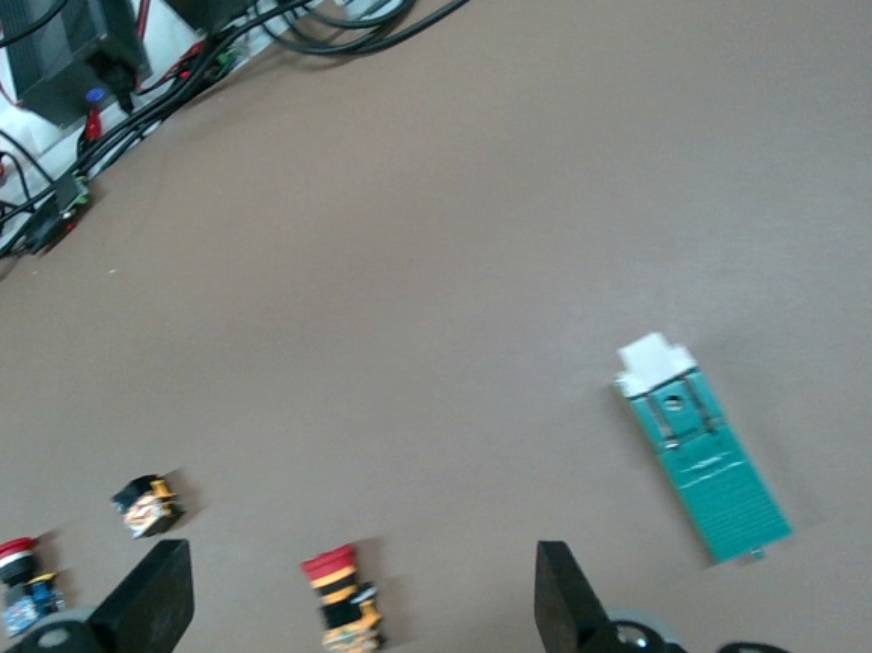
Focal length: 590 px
The switch less wide than 20 millimetres? (Y/N) N
What is the true length of the switch, not its size in pixels (mm)? 135 millimetres or so.
Report the point-to-point distance between the red-capped push button @ (338, 608) and the switch @ (701, 449). Report lengths in mm. Close to 256 millimetres.
